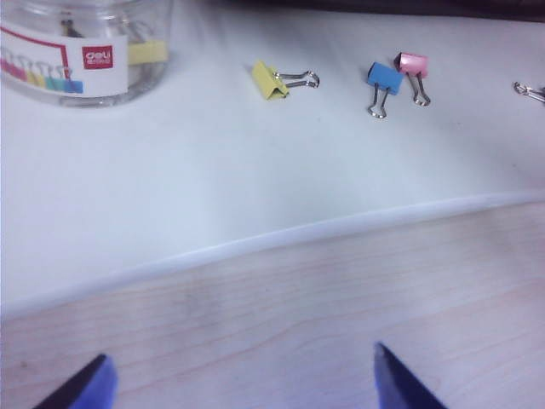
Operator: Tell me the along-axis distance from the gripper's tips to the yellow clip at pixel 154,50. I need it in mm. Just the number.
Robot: 166
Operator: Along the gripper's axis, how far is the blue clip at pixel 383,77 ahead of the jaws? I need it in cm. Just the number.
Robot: 24.3
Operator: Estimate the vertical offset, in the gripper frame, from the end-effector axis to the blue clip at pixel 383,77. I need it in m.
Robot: up by 0.022
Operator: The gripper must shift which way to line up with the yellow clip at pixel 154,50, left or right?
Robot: left
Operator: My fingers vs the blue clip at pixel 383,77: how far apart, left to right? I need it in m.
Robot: right by 0.086
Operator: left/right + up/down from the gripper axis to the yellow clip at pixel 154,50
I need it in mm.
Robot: left by 62, up by 50
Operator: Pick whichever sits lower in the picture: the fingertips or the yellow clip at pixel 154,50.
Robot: the fingertips
